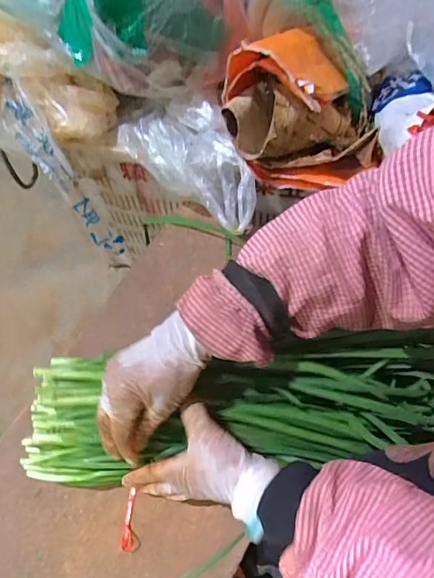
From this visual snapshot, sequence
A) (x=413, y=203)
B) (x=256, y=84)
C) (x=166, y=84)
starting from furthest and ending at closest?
(x=166, y=84)
(x=256, y=84)
(x=413, y=203)

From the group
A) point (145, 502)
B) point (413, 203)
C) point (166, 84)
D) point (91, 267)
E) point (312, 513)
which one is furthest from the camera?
point (91, 267)

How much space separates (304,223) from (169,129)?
0.929 ft

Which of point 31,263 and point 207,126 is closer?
point 207,126

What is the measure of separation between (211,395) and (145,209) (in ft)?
1.396

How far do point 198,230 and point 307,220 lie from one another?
0.922 ft

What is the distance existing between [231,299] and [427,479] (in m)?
0.209

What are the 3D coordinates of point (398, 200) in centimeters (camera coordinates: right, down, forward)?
(12.9, -5.8, 31.5)

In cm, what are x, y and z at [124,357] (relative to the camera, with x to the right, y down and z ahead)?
(-7.8, 6.2, 35.5)

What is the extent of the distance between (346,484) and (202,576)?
205 mm

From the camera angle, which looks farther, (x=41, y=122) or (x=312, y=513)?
(x=41, y=122)

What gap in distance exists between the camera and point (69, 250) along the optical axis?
0.997 metres

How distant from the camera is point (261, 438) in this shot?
390mm

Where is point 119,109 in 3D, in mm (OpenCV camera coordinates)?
(-136, -241, 670)

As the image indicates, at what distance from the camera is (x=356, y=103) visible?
546mm

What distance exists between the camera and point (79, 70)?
0.601 m

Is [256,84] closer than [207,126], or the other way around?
[256,84]

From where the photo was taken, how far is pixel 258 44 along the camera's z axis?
0.450 meters

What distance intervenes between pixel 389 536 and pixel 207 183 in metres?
0.473

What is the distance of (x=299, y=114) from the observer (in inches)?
18.98

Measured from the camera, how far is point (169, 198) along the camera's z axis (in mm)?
713

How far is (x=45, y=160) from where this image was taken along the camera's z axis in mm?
609

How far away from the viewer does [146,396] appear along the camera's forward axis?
0.335m
